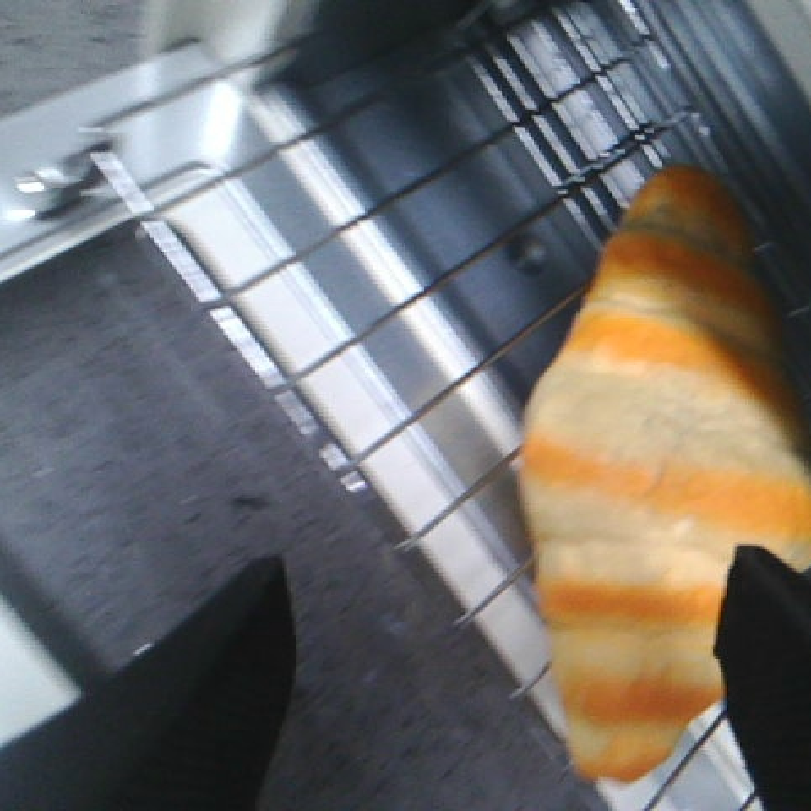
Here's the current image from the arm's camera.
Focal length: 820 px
I'd like the distance from the camera to the bread.
A) 8.4 cm B) 18.5 cm C) 12.5 cm D) 5.7 cm
=> B
need width of the bread
A) 6.8 cm B) 3.9 cm C) 11.9 cm D) 20.9 cm
=> A
Before I go further, how long is the bread?
A) 23.5 cm B) 12.0 cm
=> B
